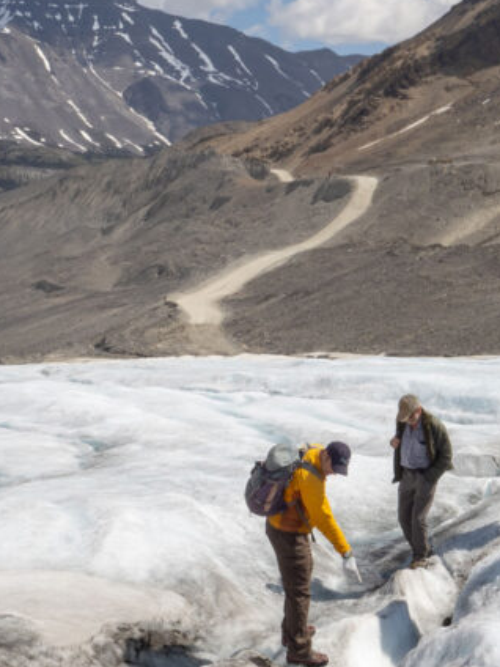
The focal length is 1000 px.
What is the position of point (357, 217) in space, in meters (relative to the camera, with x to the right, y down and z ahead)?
(5.71, -6.13, 53.03)

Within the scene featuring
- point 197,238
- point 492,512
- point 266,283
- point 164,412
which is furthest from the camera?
point 197,238

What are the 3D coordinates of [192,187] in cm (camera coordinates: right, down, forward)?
(-381, -965, 6633)

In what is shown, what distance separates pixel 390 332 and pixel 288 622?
2701 centimetres

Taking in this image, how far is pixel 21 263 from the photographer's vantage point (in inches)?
2632

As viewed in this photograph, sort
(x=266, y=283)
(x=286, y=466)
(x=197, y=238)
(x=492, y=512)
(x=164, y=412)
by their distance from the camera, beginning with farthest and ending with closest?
(x=197, y=238) > (x=266, y=283) > (x=164, y=412) > (x=492, y=512) > (x=286, y=466)

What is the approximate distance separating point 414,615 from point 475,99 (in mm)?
71060

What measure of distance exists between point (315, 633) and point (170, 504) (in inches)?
114

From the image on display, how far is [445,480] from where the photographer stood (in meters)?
12.3

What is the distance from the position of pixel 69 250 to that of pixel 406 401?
57.5 meters

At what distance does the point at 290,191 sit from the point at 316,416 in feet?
146

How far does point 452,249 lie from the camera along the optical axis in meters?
42.4

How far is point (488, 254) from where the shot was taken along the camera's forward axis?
131 feet

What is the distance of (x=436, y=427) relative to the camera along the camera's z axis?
876 cm

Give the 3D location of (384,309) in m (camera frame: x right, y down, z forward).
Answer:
(4.93, -0.89, 36.66)

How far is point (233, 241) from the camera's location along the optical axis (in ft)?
179

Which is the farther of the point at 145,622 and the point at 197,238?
the point at 197,238

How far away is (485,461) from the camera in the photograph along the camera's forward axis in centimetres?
1291

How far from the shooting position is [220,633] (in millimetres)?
8553

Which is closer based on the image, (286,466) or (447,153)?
(286,466)

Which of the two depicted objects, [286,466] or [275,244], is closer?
[286,466]

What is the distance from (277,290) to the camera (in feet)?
144

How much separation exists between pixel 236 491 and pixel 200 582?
2.22 m
